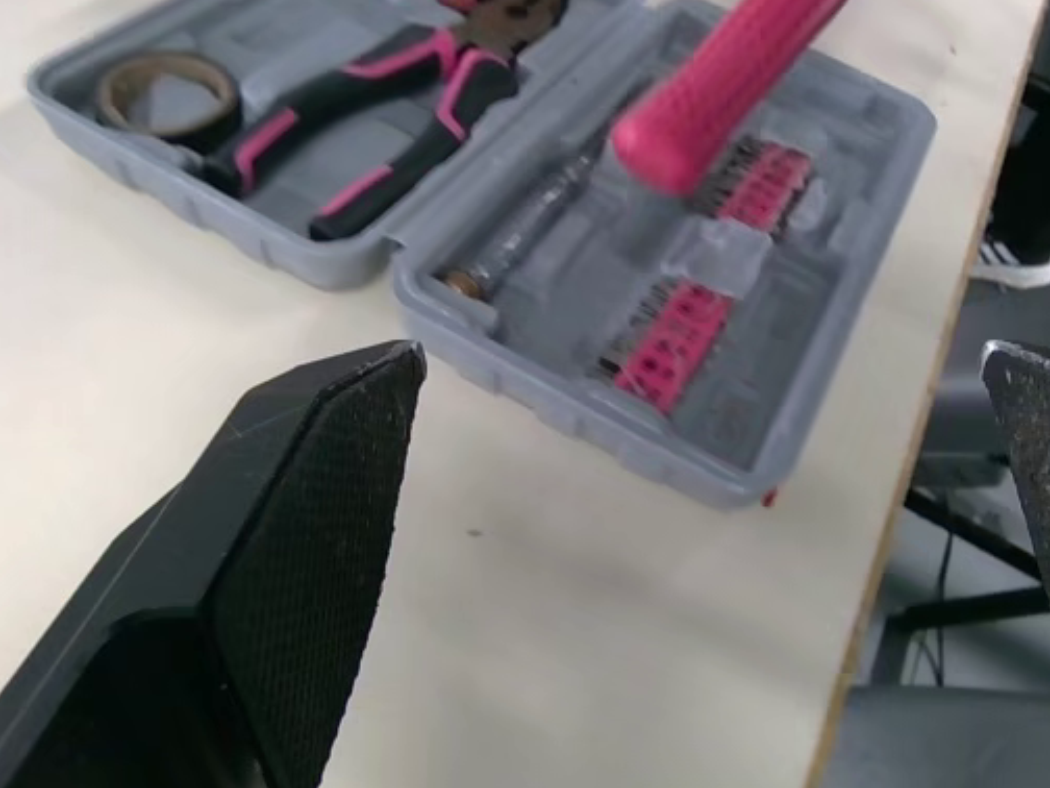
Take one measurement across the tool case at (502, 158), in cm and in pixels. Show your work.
True size ≈ 24.7 cm
Edge pixels: (165, 2), (853, 321)
Apparent size = √((853 - 165)² + (321 - 2)²) = 758 px
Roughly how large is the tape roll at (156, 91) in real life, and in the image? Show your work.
True size ≈ 4.3 cm
Edge pixels: (102, 75), (240, 116)
Apparent size = √((240 - 102)² + (116 - 75)²) = 144 px
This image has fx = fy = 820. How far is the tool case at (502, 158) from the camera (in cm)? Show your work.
Depth = focal length × true size / apparent size = 820 × 24.7 / 758 = 26.7 cm
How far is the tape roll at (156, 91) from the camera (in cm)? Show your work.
Depth = focal length × true size / apparent size = 820 × 4.3 / 144 = 24.5 cm
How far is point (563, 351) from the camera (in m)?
0.232
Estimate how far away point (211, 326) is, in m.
0.216
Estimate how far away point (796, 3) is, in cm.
21.3
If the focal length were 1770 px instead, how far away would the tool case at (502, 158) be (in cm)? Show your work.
Depth = focal length × true size / apparent size = 1770 × 24.7 / 758 = 57.7 cm
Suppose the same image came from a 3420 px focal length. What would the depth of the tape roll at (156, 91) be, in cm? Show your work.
Depth = focal length × true size / apparent size = 3420 × 4.3 / 144 = 102.1 cm
